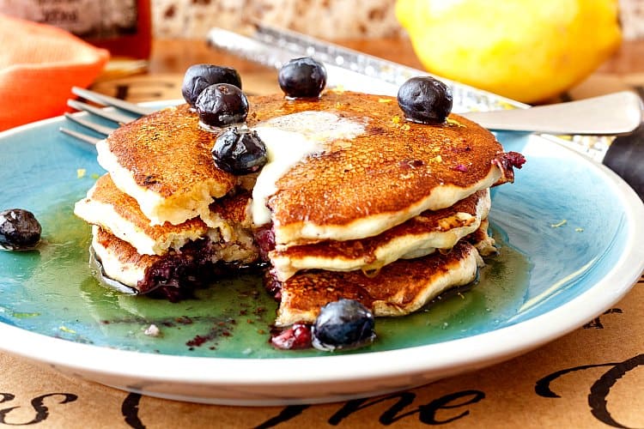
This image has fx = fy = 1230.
Along the camera's viewing axis, the stack of pancakes located at 302,204 is 291 millimeters out.
From where the picture was taken, the melted butter located at 294,148 is about 313 millimeters away.
In camera coordinates, the pancake located at 310,166 has a depth of 305 millimeters.
Seen from the camera, the blueberry located at 343,326 lies at a depth of 273 millimeters.
The image puts the spot at pixel 637,248 at a depth of 297 millimeters.
The spot at pixel 221,207 lies at roughly 318 millimeters from the camera.
Seen from the camera, the spot at pixel 106,286 lies at a depth of 308 millimeters.
